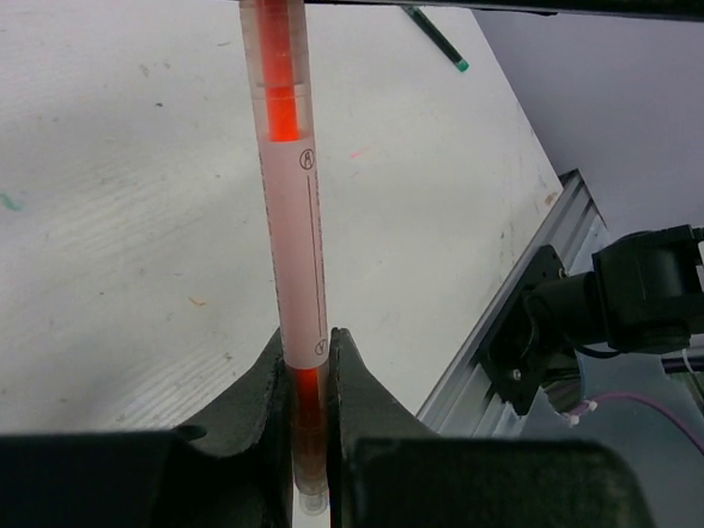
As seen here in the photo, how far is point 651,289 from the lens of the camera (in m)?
0.332

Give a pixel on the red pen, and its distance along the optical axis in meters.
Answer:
(296, 244), 0.088 meters

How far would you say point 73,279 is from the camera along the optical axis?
0.202m

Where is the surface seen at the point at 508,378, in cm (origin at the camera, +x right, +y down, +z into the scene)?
(13.0, 9.6, 38.9)

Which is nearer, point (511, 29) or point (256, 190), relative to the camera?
point (256, 190)

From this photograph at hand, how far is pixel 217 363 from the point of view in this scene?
0.236 metres

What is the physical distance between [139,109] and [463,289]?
10.98 inches

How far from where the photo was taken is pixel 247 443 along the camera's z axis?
0.227 feet

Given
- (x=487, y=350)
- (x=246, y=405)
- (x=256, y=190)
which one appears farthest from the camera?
(x=487, y=350)

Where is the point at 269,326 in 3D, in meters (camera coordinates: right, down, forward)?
(-0.046, 0.035, 0.262)

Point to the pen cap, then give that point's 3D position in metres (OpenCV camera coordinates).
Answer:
[277, 41], at (-0.012, -0.035, 0.073)

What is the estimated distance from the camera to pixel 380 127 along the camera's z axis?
380 millimetres

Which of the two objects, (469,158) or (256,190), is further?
(469,158)

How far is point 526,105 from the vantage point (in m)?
0.631

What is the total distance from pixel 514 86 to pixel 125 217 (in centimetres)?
56.2

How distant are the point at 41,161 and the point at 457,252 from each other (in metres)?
0.309

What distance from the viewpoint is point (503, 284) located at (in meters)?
0.445

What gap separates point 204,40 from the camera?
284 millimetres

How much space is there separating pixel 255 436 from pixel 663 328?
1.145 feet
